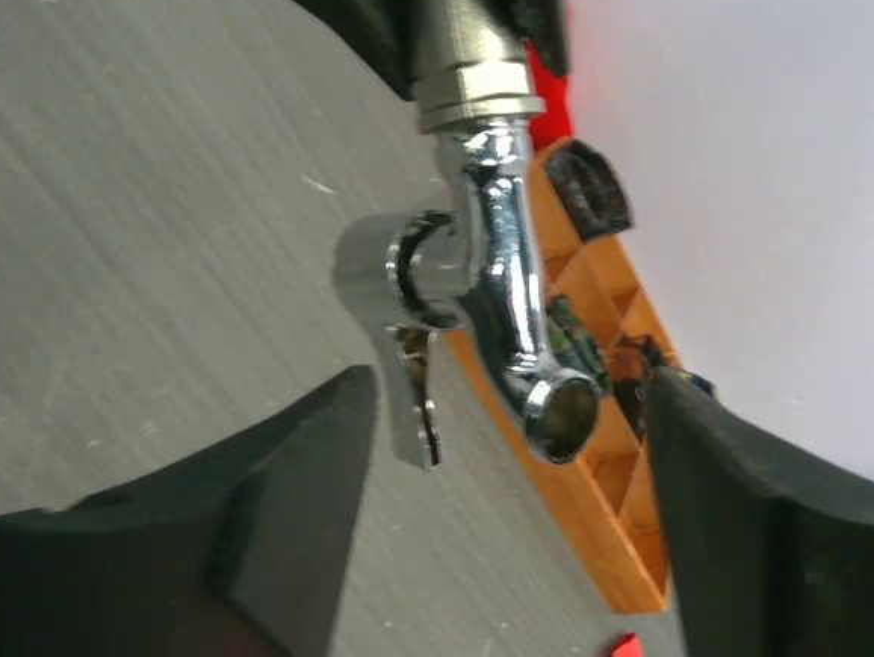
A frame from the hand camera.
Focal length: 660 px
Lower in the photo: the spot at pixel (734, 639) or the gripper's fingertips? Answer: The spot at pixel (734, 639).
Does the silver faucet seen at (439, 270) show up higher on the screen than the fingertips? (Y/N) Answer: Y.
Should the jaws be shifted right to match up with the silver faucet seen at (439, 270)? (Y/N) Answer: N.
